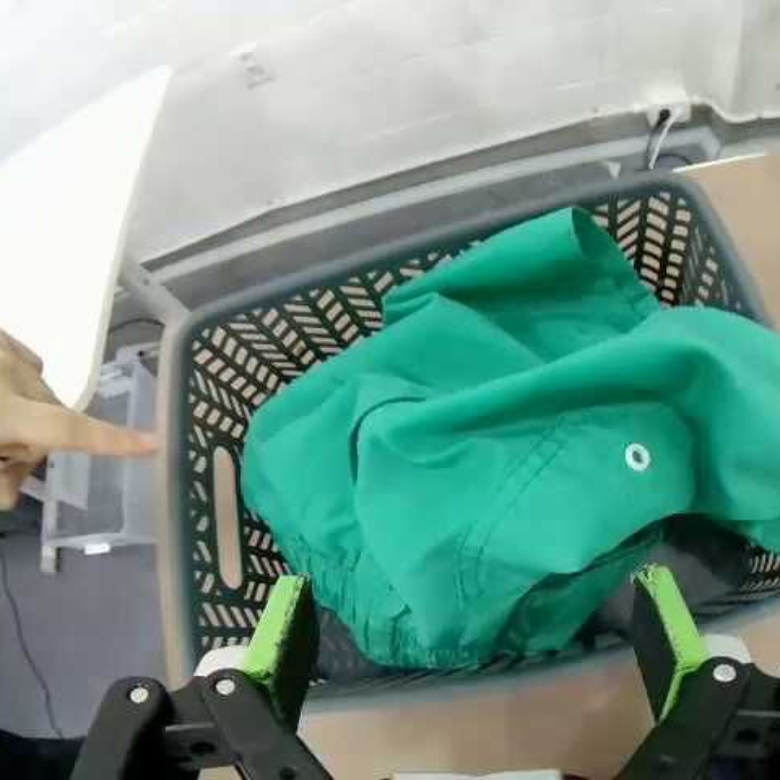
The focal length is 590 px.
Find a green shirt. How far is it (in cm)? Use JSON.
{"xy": [550, 455], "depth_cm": 20.9}
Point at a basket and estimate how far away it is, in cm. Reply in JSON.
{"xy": [192, 488], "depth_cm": 29.1}
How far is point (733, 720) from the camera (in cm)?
8.1
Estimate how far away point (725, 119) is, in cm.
140.0
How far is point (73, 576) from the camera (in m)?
1.453
